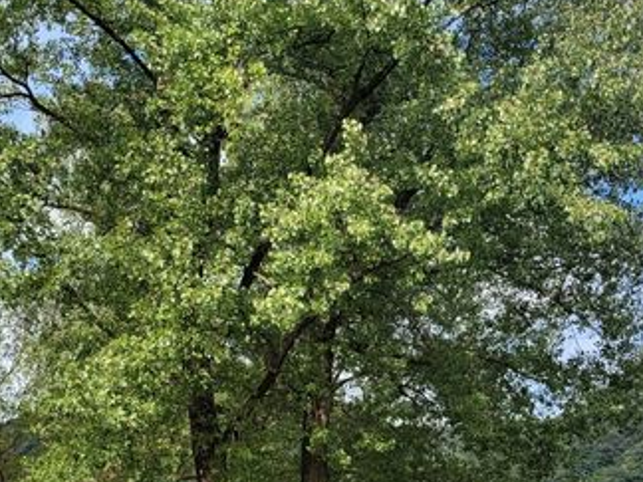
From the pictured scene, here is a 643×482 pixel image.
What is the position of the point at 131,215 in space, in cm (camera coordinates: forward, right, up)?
(1591, -349, 46)

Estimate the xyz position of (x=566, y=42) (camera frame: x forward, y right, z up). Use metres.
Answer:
(16.14, 4.29, 3.43)

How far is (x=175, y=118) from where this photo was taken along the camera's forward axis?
1446 centimetres

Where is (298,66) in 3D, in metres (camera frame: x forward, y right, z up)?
(17.33, -0.47, 3.33)

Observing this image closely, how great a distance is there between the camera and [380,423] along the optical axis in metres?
18.3

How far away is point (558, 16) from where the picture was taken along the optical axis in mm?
18548

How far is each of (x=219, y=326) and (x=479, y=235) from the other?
483 centimetres

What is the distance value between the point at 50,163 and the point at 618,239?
1143cm

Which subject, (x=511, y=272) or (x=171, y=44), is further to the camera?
(x=511, y=272)

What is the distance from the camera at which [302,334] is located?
17.6 meters

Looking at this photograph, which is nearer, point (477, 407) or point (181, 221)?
point (181, 221)

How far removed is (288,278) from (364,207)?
1563mm

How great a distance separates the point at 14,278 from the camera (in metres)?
14.7

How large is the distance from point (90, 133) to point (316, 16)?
4.94 metres

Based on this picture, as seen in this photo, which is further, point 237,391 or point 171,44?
point 237,391

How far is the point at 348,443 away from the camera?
60.3 ft

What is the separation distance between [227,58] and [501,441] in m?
9.51

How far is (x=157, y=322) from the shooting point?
13534mm

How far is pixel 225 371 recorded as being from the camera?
1634cm

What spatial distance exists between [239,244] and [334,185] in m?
2.13

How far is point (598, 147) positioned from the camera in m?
14.7
